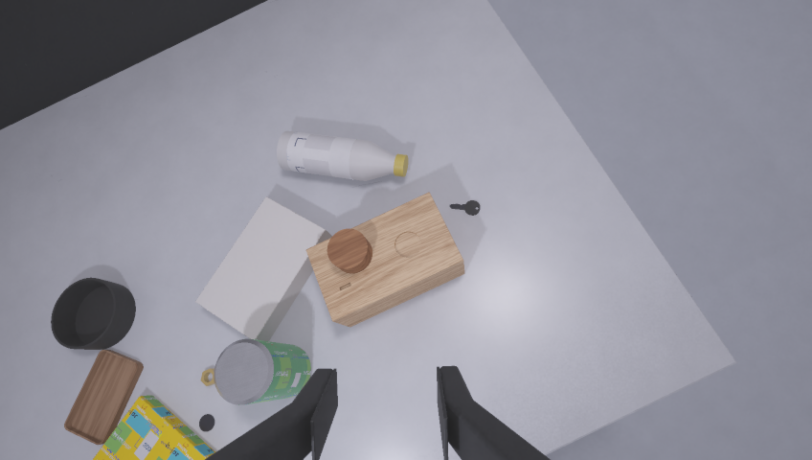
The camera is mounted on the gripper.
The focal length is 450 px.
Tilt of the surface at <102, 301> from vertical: 90 deg
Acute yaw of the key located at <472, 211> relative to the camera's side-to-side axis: 9 deg
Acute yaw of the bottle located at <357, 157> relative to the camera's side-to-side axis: 12 deg
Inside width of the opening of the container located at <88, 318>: 8.9 cm
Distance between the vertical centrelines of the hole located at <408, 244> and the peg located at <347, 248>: 6.6 cm
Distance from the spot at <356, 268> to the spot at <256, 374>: 15.1 cm
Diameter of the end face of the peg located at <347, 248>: 4.7 cm
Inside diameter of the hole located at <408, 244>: 3.2 cm
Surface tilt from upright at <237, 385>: 90 deg
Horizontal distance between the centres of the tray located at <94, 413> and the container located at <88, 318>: 11.0 cm
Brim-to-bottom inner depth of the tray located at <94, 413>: 1.0 cm
